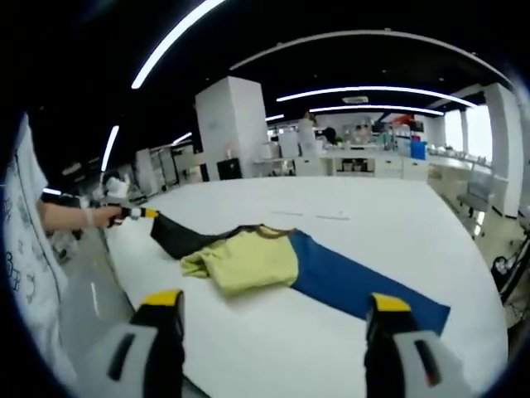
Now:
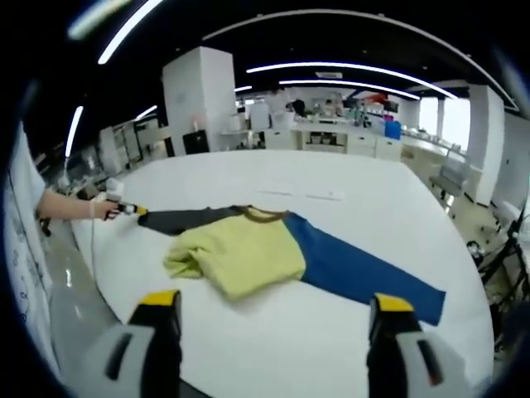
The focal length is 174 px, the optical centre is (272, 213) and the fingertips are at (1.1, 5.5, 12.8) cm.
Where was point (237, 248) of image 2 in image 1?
[241, 255]
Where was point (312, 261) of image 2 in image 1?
[305, 271]
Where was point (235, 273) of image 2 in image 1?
[233, 274]
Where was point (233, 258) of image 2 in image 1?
[235, 262]
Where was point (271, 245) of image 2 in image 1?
[272, 256]
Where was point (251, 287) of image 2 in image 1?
[243, 286]
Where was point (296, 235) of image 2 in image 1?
[297, 249]
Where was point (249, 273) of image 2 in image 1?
[244, 274]
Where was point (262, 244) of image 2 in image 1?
[265, 254]
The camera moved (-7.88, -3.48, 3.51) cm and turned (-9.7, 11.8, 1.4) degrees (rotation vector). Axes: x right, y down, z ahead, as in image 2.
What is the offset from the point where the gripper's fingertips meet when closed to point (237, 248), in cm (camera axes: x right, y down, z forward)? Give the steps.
Same point in image 1: (241, 255)
Lens distortion: small
With the camera's turn undone = (241, 255) rotated by (9.7, -11.8, -1.4) degrees = (204, 227)
Disparity in x = 204 - 237 = -33 px
Pixels from centre = 204 - 272 = -68 px
Depth = (focal length * move right - pixels from centre * move ahead) / disparity = (174 * (-7.88) - (-68) * 3.51) / (-33) = (-1371.12 - (-238.68)) / (-33) = -1132.44 / (-33) = 34.3 cm
Right of the camera ≈ -7.1 cm
Down from the camera ≈ 7.1 cm
From the fingertips = (right, down, depth) - fingertips = (-7.1, 7.1, 34.3) - (1.1, 5.5, 12.8) = (-8.2, 1.6, 21.5) cm
Would the fingertips close on that exact spot? no
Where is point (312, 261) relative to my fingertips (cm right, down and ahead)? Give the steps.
Same point in image 1: (305, 271)
Lens distortion: small
With the camera's turn undone = (305, 271) rotated by (9.7, -11.8, -1.4) degrees = (269, 239)
Disparity in x = 269 - 312 = -43 px
Pixels from centre = 269 - 272 = -3 px
Depth = (focal length * move right - pixels from centre * move ahead) / disparity = (174 * (-7.88) - (-3) * 3.51) / (-43) = (-1371.12 - (-10.53)) / (-43) = -1360.59 / (-43) = 31.6 cm
Right of the camera ≈ 7.6 cm
Down from the camera ≈ 9.2 cm
From the fingertips = (right, down, depth) - fingertips = (7.6, 9.2, 31.6) - (1.1, 5.5, 12.8) = (6.5, 3.7, 18.8) cm
Would the fingertips close on that exact spot? no
